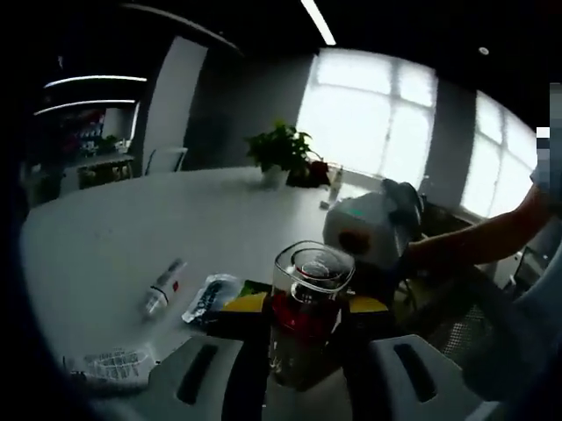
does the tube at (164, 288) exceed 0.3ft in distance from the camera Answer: Yes.
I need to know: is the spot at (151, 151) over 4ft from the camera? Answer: Yes.
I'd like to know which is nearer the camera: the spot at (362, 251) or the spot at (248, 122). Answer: The spot at (362, 251).
